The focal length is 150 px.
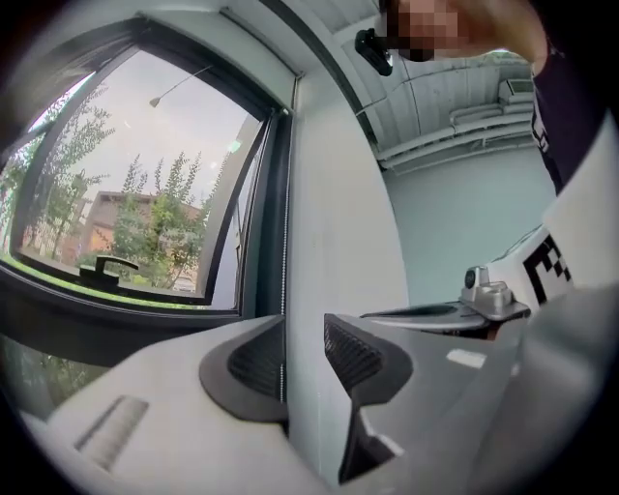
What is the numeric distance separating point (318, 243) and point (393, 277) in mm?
154

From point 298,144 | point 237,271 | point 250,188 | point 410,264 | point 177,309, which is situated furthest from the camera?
point 410,264

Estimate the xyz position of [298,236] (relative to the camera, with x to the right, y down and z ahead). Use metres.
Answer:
(-0.019, -0.020, 0.338)

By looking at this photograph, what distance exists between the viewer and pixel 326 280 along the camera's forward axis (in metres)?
0.265

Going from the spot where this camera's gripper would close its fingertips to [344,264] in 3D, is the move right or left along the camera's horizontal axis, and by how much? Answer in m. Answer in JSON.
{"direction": "right", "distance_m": 0.059}

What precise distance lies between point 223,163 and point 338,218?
0.459 metres

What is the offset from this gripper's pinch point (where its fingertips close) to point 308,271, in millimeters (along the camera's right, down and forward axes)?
(-5, 1, 187)

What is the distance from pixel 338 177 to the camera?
30.0cm

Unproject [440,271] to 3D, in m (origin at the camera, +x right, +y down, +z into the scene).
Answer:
(1.361, 0.269, 1.166)

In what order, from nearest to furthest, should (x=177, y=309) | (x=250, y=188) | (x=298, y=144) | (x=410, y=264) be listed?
1. (x=177, y=309)
2. (x=250, y=188)
3. (x=298, y=144)
4. (x=410, y=264)

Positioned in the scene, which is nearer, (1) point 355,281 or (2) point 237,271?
(1) point 355,281

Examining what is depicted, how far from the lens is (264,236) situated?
348 millimetres

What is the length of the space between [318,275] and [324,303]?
0.178 feet

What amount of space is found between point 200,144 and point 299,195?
40.0cm

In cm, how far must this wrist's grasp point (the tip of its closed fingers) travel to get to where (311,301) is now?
17.3

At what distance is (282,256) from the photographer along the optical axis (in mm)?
338

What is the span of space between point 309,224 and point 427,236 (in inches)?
65.29

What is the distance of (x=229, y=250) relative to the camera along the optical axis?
16.36 inches

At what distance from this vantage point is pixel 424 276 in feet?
4.084

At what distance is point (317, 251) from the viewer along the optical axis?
29.2cm

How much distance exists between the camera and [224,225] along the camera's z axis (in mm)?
442

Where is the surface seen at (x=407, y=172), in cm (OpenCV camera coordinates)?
(135.9, -97.4, 161.6)

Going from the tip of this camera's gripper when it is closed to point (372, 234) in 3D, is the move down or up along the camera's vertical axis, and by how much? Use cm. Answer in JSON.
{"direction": "up", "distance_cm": 7.1}

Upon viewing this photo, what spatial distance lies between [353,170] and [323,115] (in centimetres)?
30.7

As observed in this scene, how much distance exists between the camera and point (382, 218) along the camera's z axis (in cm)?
22.3

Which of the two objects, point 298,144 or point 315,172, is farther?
point 298,144

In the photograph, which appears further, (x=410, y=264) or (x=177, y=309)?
(x=410, y=264)
